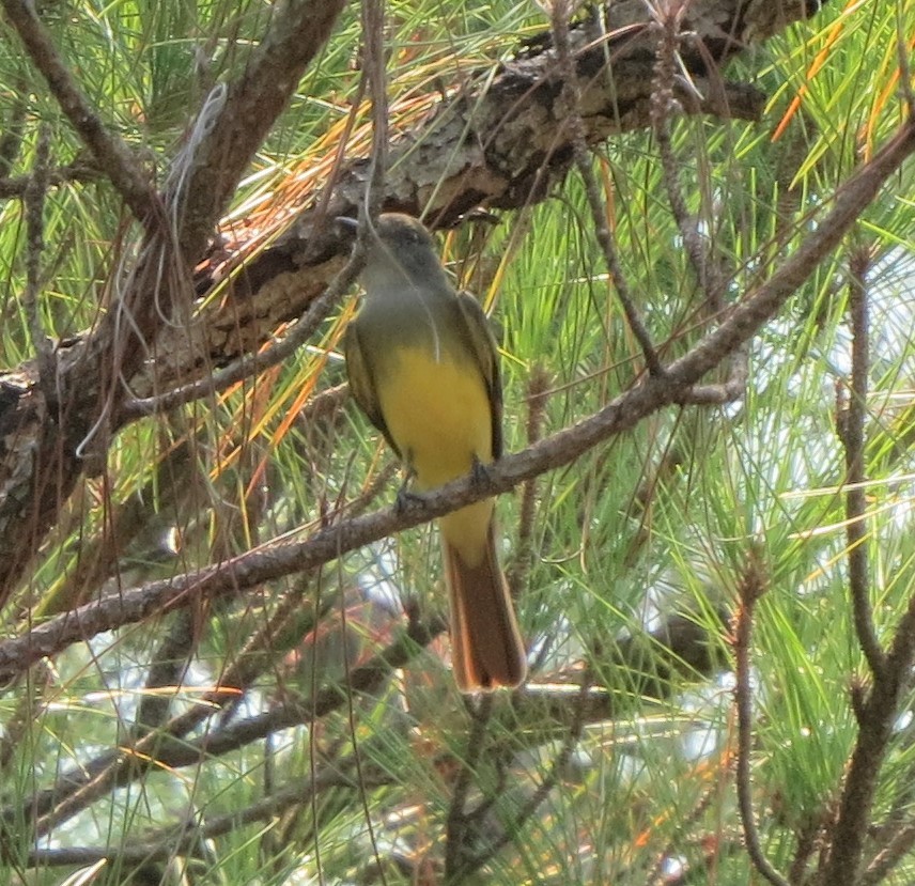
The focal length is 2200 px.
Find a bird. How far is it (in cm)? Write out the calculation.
Pixel: (439, 424)
Endpoints: (388, 213), (497, 687)
Size in the image = sqrt((497 - 388)^2 + (687 - 213)^2) = 486 px
True size ≈ 19.0 cm
Depth = focal length * true size / size in the image = 2200 * 19.0 / 486 = 86.0 cm
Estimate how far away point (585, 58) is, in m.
0.736
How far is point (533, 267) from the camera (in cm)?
76.9
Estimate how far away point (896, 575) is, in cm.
73.4
